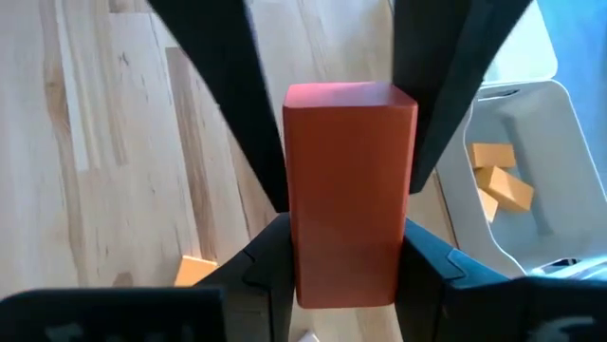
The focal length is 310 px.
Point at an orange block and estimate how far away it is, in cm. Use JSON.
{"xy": [351, 120], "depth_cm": 6.6}
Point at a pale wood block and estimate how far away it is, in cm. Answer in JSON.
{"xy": [503, 185], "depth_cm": 35.1}
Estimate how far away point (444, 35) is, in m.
0.068
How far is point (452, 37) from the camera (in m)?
0.065
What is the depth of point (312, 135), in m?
0.068
